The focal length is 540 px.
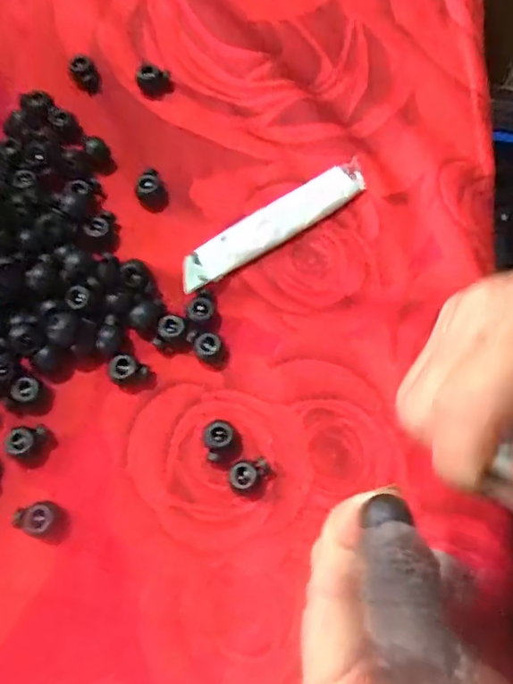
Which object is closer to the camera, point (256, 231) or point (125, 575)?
point (125, 575)

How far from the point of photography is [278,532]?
0.240 meters

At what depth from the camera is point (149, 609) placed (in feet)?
0.753

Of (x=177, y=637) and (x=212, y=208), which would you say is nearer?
(x=177, y=637)

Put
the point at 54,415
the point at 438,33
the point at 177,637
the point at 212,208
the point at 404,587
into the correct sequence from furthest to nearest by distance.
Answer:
the point at 438,33, the point at 212,208, the point at 54,415, the point at 177,637, the point at 404,587

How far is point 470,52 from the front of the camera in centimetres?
31.6

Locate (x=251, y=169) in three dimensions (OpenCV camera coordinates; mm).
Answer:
(-3, -95, 295)

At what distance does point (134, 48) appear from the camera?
0.326 m

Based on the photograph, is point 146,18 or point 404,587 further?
point 146,18

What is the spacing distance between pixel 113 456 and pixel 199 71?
22.6cm

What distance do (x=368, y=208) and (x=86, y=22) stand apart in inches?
8.52

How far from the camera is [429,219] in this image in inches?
11.14

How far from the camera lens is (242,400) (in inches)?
10.33

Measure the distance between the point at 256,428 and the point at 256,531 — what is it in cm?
4.7

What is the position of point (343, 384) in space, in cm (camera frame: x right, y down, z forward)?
(4.2, 2.1, 26.1)

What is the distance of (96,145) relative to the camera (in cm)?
28.7

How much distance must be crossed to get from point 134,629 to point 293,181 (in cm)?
22.8

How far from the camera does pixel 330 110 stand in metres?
0.304

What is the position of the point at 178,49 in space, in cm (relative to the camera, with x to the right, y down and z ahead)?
(-4.7, -17.5, 32.1)

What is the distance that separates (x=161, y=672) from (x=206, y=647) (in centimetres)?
2.0

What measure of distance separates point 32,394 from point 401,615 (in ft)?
0.608

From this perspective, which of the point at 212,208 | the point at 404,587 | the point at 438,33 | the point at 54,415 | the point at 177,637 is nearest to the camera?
the point at 404,587

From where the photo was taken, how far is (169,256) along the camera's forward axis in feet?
0.913
